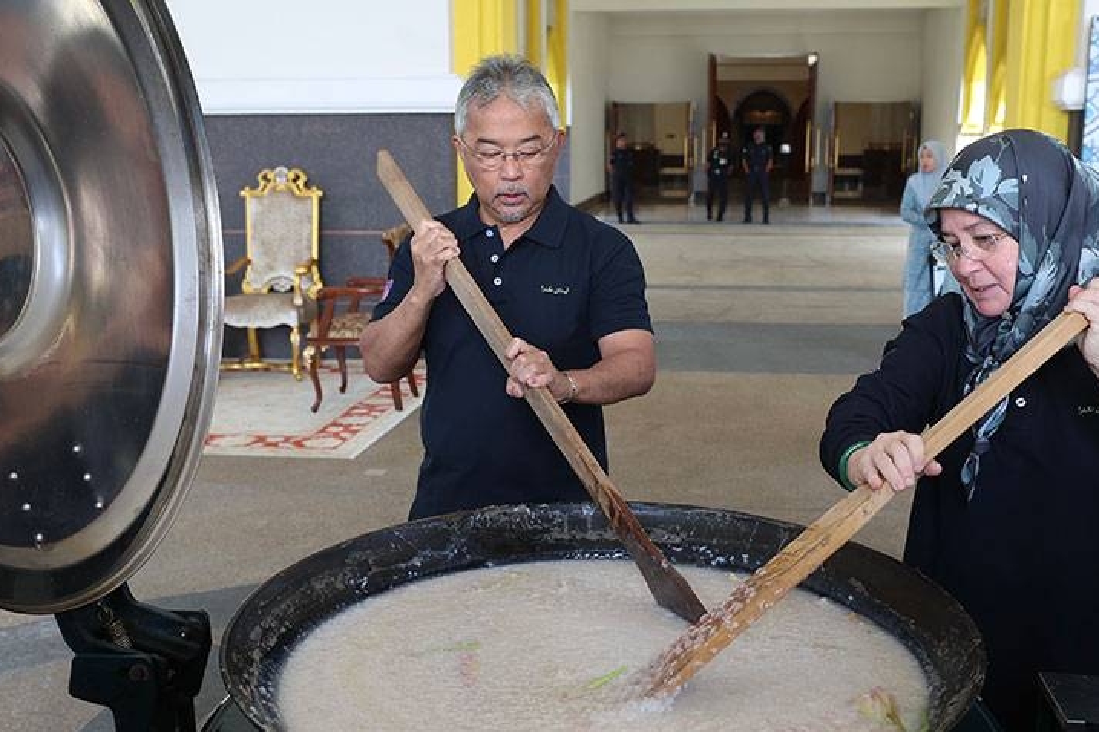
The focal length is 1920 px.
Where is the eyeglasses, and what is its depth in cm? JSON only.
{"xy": [508, 155], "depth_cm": 335.5}
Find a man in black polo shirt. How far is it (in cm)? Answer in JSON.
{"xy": [531, 294], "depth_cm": 348.6}
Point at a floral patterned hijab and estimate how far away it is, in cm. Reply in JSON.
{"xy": [1046, 239], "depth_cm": 272.7}
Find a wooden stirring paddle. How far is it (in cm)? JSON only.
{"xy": [937, 440], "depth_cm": 260.9}
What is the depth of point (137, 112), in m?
2.508
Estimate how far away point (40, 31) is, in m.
2.426
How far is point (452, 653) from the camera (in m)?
2.781
